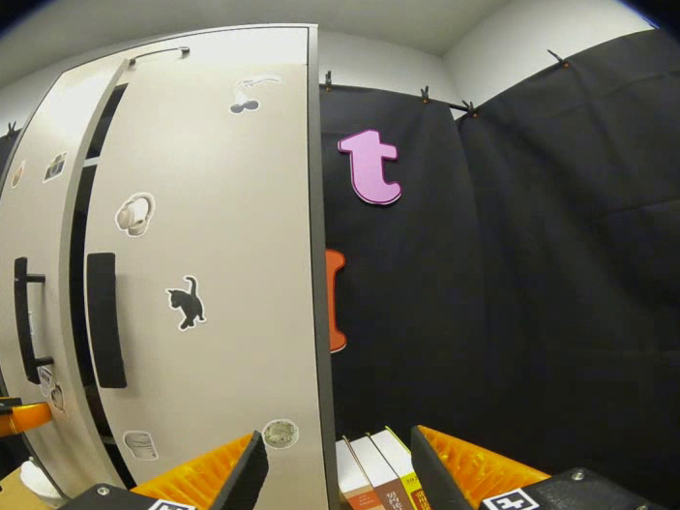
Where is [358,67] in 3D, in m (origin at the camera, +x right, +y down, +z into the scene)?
(0.093, -1.008, 1.199)

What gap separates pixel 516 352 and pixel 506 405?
0.22 metres

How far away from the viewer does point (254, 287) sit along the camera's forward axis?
0.33m

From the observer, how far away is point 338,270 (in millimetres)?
890

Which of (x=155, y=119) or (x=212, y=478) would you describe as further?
(x=155, y=119)

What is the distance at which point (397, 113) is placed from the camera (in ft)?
3.56

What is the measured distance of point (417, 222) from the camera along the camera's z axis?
38.81 inches

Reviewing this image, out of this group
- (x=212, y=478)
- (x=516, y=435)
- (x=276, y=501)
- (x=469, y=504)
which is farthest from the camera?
(x=516, y=435)

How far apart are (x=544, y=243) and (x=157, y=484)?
108.6cm

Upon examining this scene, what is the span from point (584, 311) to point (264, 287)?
0.88 metres

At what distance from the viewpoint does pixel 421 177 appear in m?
1.03

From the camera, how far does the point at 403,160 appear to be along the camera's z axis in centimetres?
103.5

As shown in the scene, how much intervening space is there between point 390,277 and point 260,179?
0.64 meters

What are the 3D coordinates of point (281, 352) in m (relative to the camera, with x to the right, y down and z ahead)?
(-0.065, 0.124, 0.326)

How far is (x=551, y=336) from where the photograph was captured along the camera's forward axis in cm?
77.1

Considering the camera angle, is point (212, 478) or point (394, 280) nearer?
point (212, 478)

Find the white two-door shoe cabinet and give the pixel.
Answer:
[213, 319]

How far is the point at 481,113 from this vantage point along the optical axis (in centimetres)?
114.0
